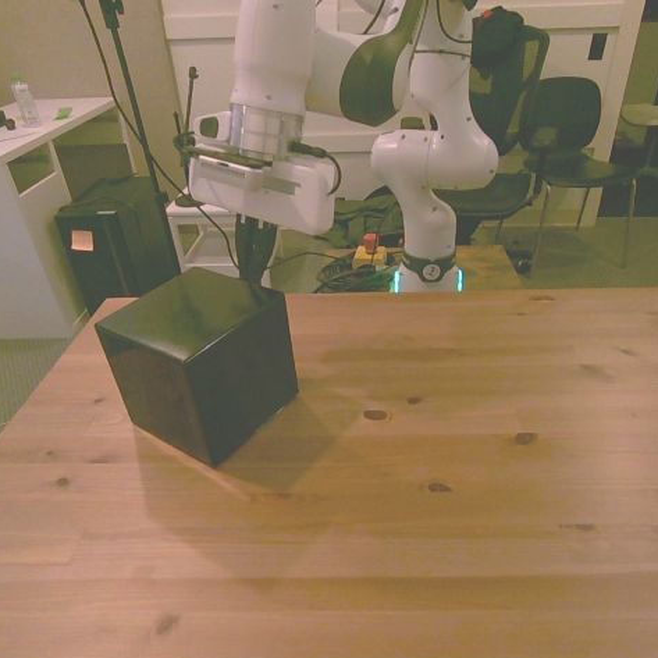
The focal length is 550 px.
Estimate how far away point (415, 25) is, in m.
0.679
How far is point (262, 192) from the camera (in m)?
0.645
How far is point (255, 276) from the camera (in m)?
0.697
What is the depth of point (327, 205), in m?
0.624
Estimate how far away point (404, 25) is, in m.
0.655
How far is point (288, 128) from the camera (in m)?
0.609
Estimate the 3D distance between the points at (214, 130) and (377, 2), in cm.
31.1
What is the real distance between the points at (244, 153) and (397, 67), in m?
0.201
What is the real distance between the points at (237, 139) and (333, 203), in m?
0.128
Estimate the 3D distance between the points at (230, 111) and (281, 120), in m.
0.063
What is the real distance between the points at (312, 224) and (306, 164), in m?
0.066
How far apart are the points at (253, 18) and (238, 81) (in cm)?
6.4
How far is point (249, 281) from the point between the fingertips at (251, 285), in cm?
1.6
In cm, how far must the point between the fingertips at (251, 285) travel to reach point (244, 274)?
2.0
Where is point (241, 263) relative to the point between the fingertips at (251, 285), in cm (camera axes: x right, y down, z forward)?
-0.9, -2.7, -1.7
